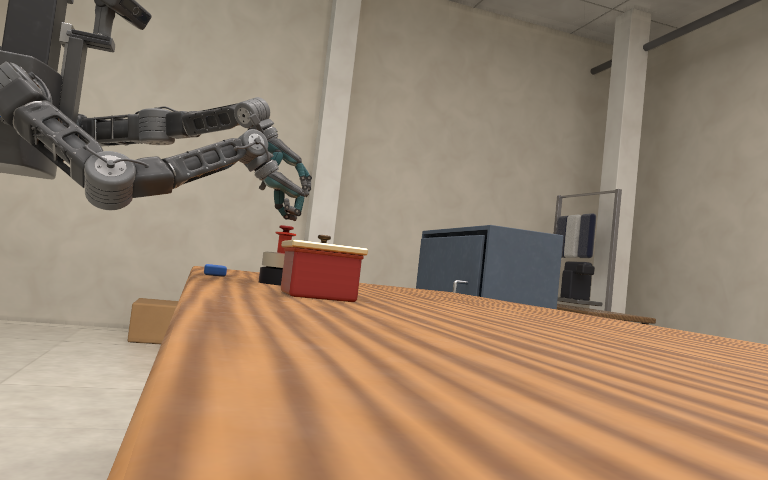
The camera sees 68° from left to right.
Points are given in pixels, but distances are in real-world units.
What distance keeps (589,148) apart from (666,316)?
7.661 feet

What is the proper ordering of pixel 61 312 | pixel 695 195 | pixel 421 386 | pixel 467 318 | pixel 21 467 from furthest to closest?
1. pixel 695 195
2. pixel 61 312
3. pixel 21 467
4. pixel 467 318
5. pixel 421 386

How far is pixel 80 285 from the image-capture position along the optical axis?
18.630 ft

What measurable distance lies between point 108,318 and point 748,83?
7.01m

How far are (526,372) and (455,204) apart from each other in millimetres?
6561

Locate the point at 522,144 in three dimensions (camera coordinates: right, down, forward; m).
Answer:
(1.743, -1.202, 7.235)

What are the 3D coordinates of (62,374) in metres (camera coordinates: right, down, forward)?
(-2.013, 0.842, 3.599)

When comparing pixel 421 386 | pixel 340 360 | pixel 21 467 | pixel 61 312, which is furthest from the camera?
pixel 61 312

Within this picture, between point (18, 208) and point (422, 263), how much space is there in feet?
13.27

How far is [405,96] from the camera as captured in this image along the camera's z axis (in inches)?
266.30

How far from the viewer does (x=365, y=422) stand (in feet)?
0.81

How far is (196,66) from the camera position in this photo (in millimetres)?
6050

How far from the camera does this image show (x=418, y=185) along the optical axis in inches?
267.51

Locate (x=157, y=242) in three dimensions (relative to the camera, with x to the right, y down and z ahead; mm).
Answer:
(-2326, 26, 5903)

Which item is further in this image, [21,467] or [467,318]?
[21,467]

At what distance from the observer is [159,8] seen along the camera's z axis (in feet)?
19.51

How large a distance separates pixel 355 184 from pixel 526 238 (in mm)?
3422

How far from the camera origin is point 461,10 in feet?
22.99

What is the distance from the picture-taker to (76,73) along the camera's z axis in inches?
60.27

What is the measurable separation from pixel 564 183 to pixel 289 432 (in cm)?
761.6

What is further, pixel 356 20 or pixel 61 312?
pixel 356 20

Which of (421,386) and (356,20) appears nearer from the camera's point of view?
(421,386)

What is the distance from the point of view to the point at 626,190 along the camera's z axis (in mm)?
6566
